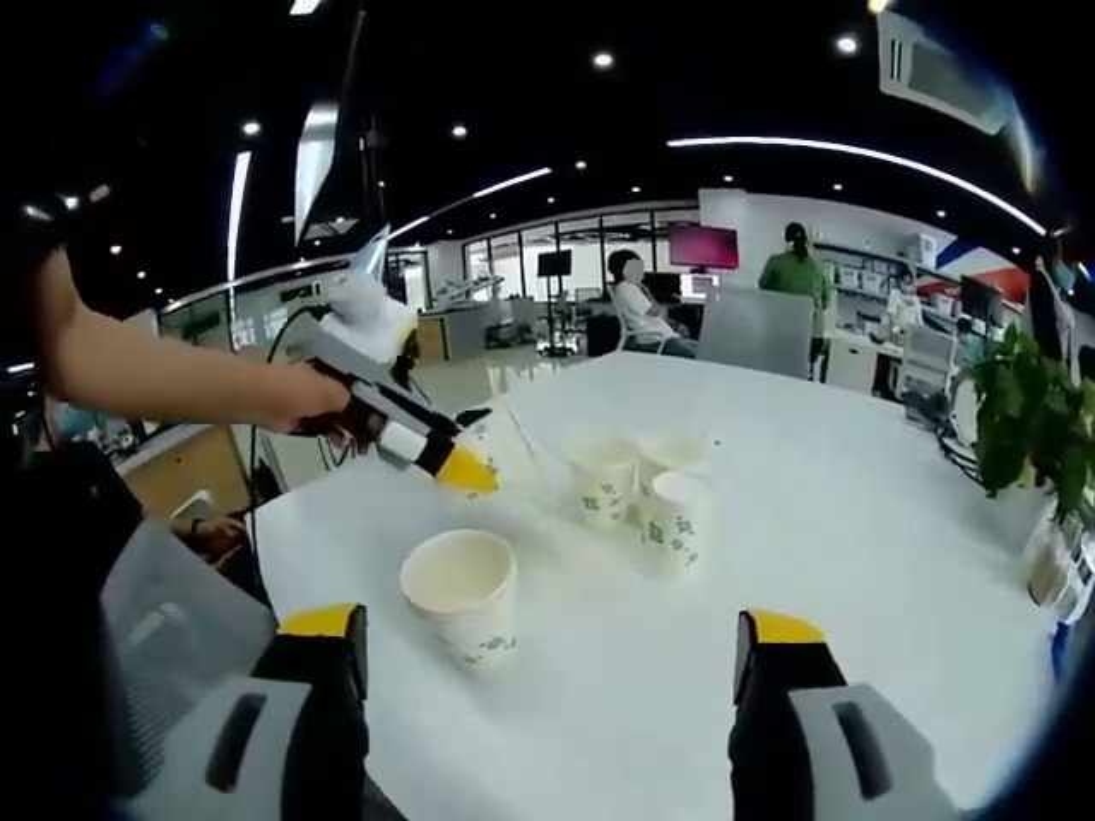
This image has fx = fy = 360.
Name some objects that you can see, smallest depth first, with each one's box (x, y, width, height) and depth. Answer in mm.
1. white paper cup: [400, 530, 117, 139]; 214 mm
2. white paper cup: [643, 472, 70, 104]; 276 mm
3. white paper cup: [457, 405, 87, 94]; 286 mm
4. white paper cup: [570, 436, 68, 94]; 334 mm
5. white paper cup: [638, 431, 70, 68]; 344 mm
6. gray office chair: [698, 286, 116, 94]; 1147 mm
7. pink monitor screen: [669, 224, 70, 45]; 2509 mm
8. black monitor: [537, 250, 34, 27]; 4334 mm

